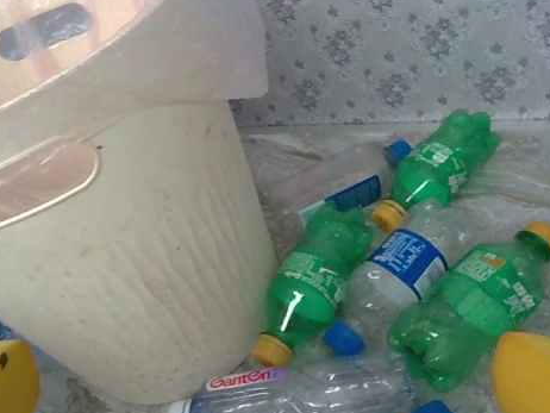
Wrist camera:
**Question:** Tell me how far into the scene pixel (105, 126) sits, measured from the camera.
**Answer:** 22.5 cm

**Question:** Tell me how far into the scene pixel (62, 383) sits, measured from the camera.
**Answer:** 44.9 cm

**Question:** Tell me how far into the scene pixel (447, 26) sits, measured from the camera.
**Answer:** 50.7 cm

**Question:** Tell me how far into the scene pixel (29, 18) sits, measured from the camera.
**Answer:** 39.1 cm

